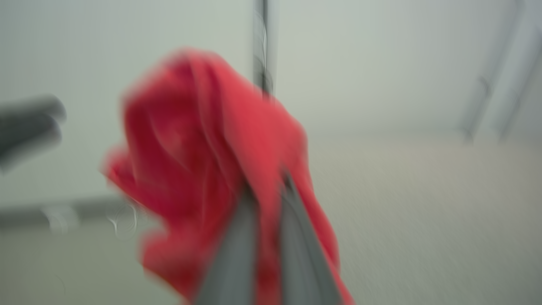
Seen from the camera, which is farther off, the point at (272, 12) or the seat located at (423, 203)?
the point at (272, 12)
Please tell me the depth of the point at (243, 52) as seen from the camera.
65 cm
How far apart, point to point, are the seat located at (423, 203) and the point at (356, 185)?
10 cm
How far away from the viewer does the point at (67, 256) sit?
61 cm
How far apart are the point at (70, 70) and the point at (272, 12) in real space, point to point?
60 cm
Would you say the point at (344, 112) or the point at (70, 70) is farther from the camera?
the point at (344, 112)
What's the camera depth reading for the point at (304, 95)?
76 cm
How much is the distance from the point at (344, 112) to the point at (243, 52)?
45 cm
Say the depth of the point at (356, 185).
37 cm
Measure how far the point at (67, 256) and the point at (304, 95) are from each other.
94 cm
